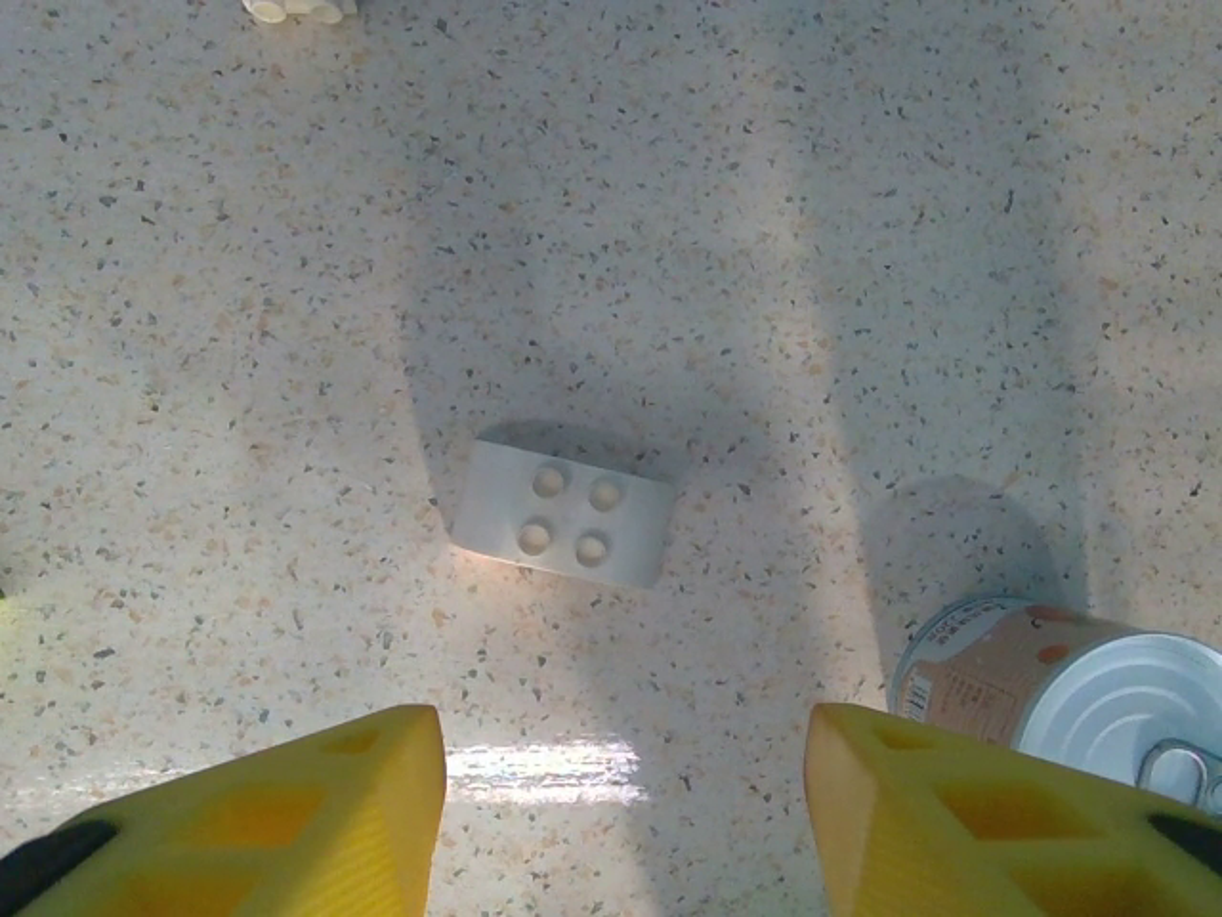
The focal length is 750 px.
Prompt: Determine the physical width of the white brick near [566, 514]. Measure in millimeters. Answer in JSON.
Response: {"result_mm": 31}

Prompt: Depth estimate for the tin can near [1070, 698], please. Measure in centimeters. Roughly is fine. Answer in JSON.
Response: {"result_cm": 19}

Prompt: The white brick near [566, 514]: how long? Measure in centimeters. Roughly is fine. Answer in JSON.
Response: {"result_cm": 6}

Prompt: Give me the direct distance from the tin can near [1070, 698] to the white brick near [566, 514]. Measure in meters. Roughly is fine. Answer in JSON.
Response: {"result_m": 0.14}

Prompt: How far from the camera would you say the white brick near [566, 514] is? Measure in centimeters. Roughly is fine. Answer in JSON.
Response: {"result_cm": 21}

